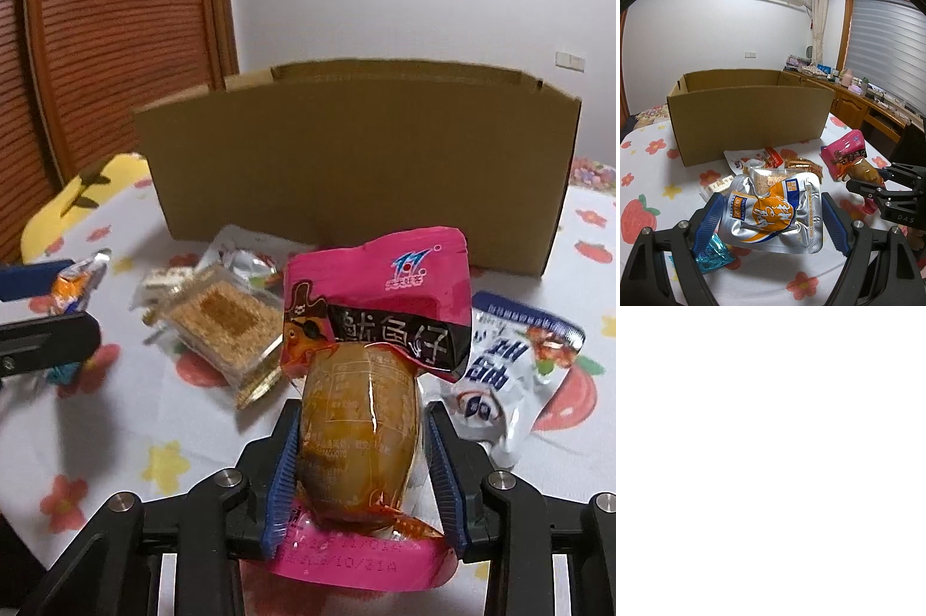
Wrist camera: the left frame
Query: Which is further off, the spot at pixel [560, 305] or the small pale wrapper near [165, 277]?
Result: The small pale wrapper near [165, 277].
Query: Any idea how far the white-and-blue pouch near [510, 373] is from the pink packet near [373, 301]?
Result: 8 centimeters.
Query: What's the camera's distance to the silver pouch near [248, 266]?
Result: 24 centimeters.
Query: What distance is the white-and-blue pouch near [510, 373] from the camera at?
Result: 14 centimeters.
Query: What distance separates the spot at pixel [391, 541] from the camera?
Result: 7 centimeters.
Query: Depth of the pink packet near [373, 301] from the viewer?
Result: 11 centimeters.
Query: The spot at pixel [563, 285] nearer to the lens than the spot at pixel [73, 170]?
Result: Yes.
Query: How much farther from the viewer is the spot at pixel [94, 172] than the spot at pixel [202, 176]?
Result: 43 centimeters.
